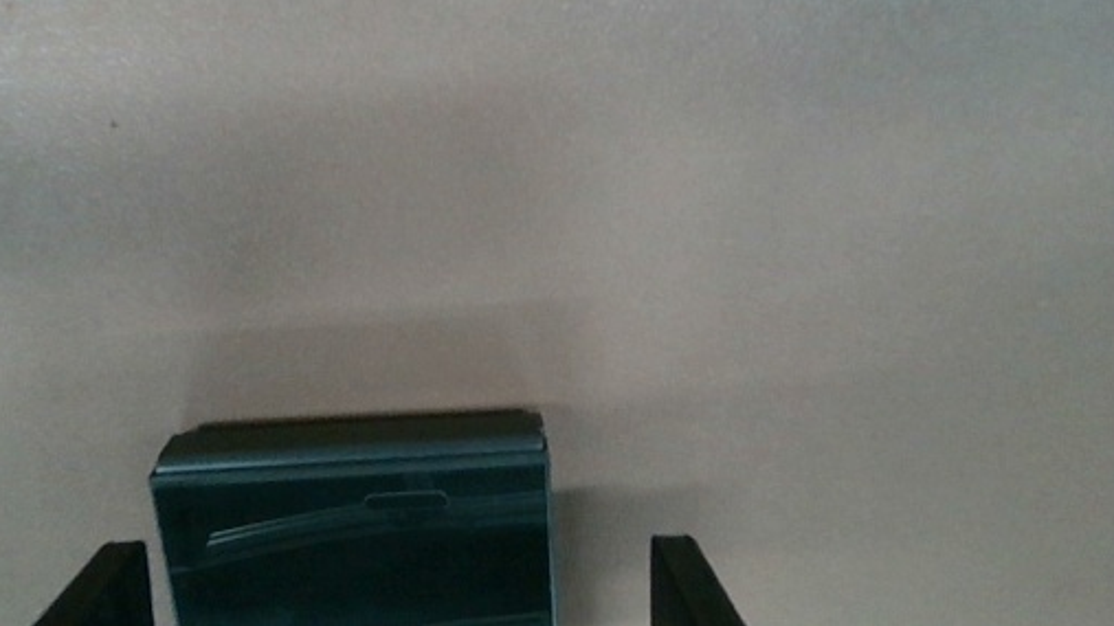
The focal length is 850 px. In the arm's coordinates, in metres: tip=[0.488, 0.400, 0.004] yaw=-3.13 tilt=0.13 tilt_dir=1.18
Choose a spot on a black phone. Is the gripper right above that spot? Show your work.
Black phone: pixel (363, 613)
Going straight down, the gripper lands at: (401, 554)
Offset right in the image ≈ -0.006 m
Offset up in the image ≈ -0.005 m
Image right, in the arm's axes = (cos(yaw), sin(yaw)) = (cos(-3.13), sin(-3.13)) = (-1.000, -0.012)
Image up, in the arm's axes = (-sin(yaw), cos(yaw)) = (0.012, -1.000)
Move = offset right × image right + offset up × image up = -0.006 × (-1.000, -0.012) + (-0.005) × (0.012, -1.000) = (0.006, 0.005) m
Goal = tip + move = (0.488, 0.400) + (0.006, 0.005) = (0.494, 0.405) m
Length of the move = √(0.006² + 0.005²) = 0.008 m
Lined up (within 0.02 m)? 0.008 < 0.02, so yes
